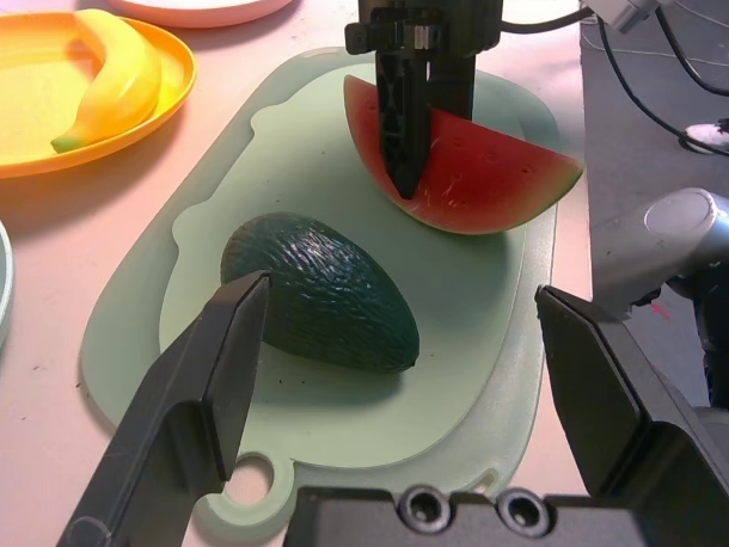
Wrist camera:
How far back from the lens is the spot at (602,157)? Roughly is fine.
1619 millimeters

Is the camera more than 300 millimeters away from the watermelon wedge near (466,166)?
no

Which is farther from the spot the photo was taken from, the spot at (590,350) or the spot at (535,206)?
the spot at (535,206)

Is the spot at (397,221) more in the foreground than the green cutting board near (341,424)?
no

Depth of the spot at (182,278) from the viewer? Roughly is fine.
239 millimeters

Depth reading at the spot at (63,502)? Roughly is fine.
180 millimeters

